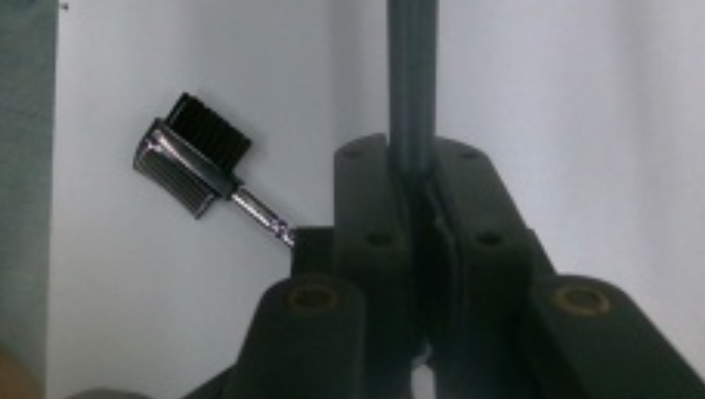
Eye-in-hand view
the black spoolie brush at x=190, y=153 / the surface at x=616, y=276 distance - 11.0cm.
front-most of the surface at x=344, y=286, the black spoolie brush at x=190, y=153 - The surface at x=344, y=286.
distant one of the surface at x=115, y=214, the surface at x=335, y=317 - The surface at x=115, y=214.
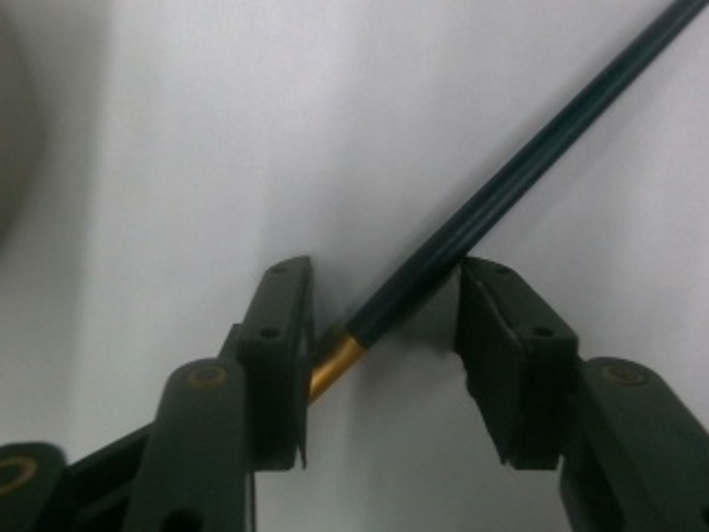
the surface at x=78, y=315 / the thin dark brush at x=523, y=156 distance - 10.5cm.
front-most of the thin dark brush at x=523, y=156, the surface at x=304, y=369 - The surface at x=304, y=369.
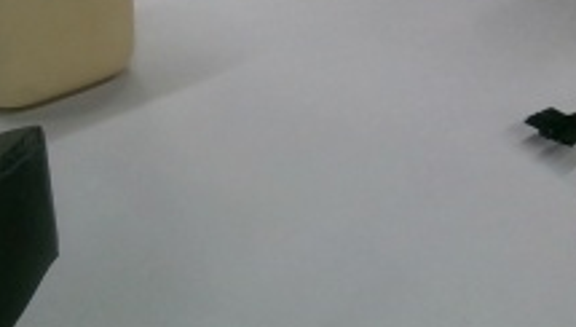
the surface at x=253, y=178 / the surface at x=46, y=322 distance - 9.7cm.
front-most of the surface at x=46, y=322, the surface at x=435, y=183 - The surface at x=46, y=322.
